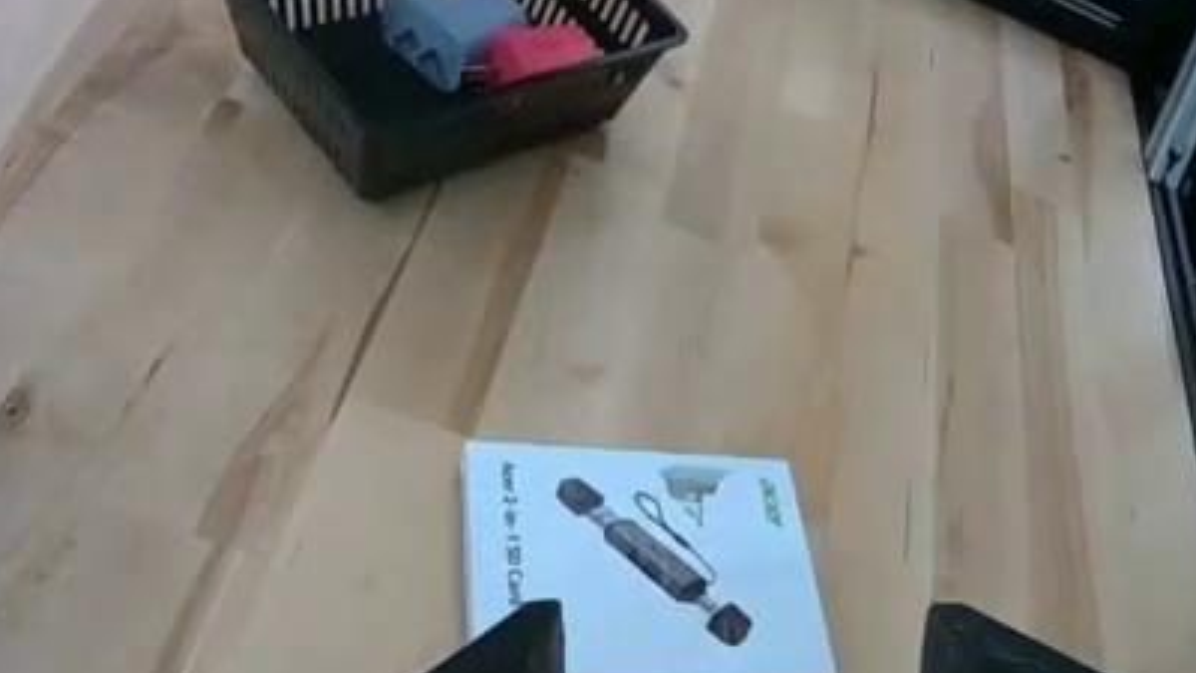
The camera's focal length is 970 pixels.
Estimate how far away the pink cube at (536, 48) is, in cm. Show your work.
True size ~ 4.4 cm
Edge pixels: (484, 64), (588, 34)
Apparent size = sqrt((588 - 484)**2 + (64 - 34)**2) = 108 px
Distance = focal length * true size / apparent size = 970 * 4.4 / 108 = 39.5 cm
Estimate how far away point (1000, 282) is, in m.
0.470
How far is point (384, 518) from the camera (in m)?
0.302
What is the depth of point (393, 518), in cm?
30.3
